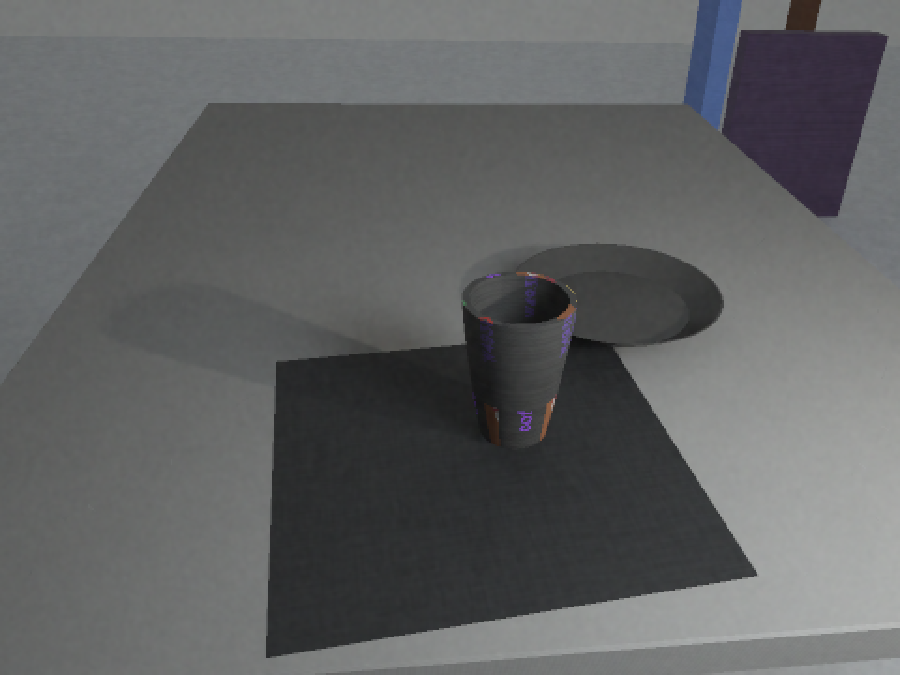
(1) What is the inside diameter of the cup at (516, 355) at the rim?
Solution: Approx. 6 cm.
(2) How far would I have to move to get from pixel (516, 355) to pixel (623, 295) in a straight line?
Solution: Approx. 25 cm.
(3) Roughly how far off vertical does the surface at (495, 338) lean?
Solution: Approx. 4°.
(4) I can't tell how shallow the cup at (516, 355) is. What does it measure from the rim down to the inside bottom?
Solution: Approx. 9 cm.
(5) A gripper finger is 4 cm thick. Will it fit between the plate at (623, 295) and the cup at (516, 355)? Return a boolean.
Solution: True
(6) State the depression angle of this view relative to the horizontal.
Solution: Approx. 32°.
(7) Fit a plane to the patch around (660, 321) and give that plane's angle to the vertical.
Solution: Approx. 90°.
